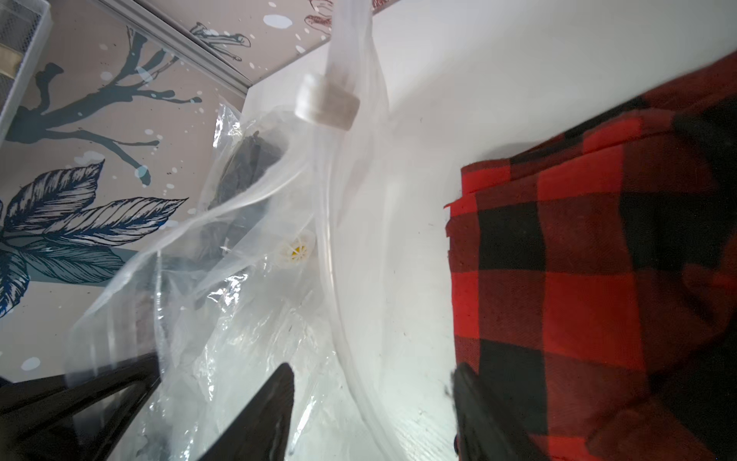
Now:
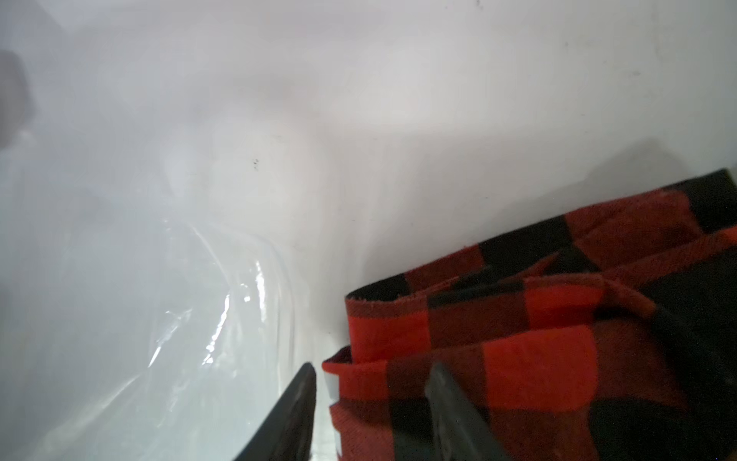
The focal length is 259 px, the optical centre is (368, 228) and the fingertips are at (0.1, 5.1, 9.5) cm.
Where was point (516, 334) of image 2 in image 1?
[568, 160]
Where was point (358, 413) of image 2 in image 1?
[460, 222]
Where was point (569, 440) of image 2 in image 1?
[594, 209]
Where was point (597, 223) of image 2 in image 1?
[675, 92]
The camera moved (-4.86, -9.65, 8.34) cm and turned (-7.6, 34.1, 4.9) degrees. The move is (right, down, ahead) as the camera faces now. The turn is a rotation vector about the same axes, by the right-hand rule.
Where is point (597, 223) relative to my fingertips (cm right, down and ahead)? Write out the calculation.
Match in image 1: (675, 92)
Lens distortion: small
With the camera's turn undone = (675, 92) rotated by (7.6, -34.1, -4.9) degrees = (441, 87)
Shift in x = 441 - 597 = -156 px
Pixels from centre = 441 - 368 = 73 px
Depth = (focal length * move right - pixels from centre * move ahead) / shift = (259 * (-4.86) - 73 * 8.34) / (-156) = (-1258.74 - 608.82) / (-156) = -1867.56 / (-156) = 12.0 cm
Right of the camera = (x - centre x) * depth / focal length = (597 - 368) * 12.0 / 259 = 10.6 cm
Down from the camera = (y - centre y) * depth / focal length = (223 - 228) * 12.0 / 259 = -0.2 cm
Offset = (right, down, depth) - fingertips = (10.6, -0.2, 12.0) - (0.1, 5.1, 9.5) = (10.5, -5.3, 2.5) cm
Between the fingers? no
